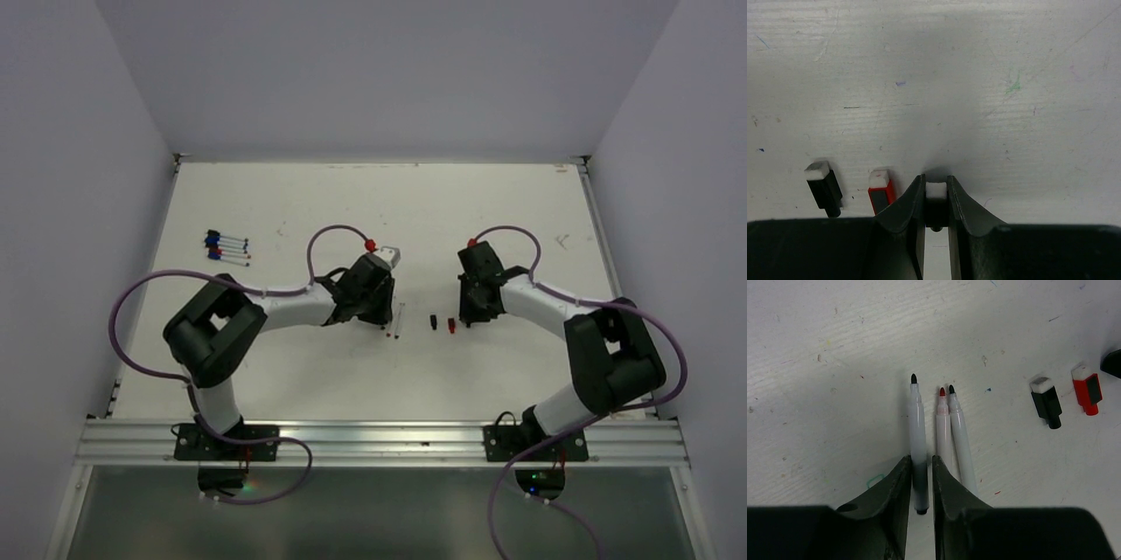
From the wrist camera view, how far is the red-tipped pen located at <943, 426> from the fingertips?
a. 4.9 cm
b. 2.4 cm
b.
